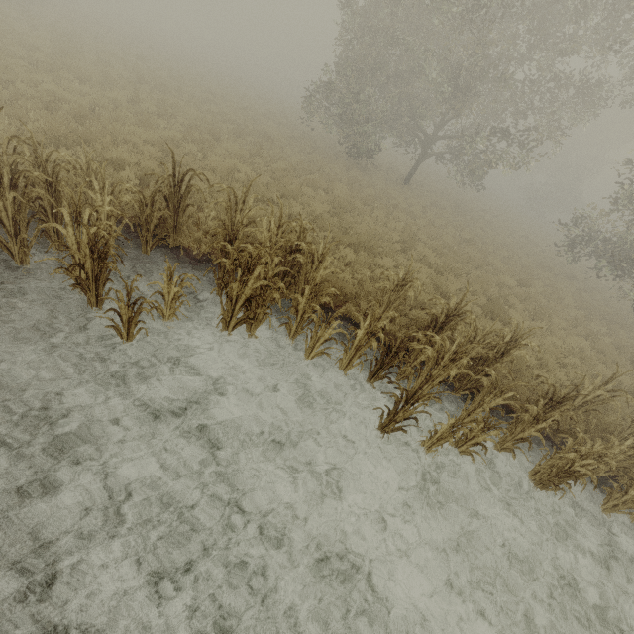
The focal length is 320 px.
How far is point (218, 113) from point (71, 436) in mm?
17911

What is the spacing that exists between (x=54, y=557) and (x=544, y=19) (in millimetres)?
22628

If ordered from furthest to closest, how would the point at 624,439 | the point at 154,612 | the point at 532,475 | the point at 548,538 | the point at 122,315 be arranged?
the point at 624,439 > the point at 532,475 > the point at 548,538 > the point at 122,315 > the point at 154,612

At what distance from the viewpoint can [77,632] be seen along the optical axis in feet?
8.72

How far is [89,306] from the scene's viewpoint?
5043 millimetres

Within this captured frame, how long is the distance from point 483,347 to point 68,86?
16241mm

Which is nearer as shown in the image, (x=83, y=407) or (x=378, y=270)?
(x=83, y=407)

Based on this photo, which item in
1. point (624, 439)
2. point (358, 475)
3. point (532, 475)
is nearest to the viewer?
point (358, 475)

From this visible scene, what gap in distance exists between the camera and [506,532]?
4914 mm

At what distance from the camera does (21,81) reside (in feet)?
32.9

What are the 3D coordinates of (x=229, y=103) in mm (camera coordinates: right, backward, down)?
(-5527, -19984, -13458)

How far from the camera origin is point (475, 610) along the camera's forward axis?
3.97 metres

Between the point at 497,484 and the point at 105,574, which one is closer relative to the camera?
the point at 105,574

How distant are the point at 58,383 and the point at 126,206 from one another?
4.50m

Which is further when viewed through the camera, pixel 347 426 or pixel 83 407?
pixel 347 426

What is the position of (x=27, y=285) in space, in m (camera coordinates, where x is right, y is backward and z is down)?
(-4.46, -4.88, -0.48)

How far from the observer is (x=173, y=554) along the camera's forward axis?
326 cm

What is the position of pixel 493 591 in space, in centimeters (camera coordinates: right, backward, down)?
(235, -421, 365)

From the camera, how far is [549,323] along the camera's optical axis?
11562 mm

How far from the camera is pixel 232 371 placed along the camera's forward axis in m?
5.18

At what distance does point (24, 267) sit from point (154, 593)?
5.10 m
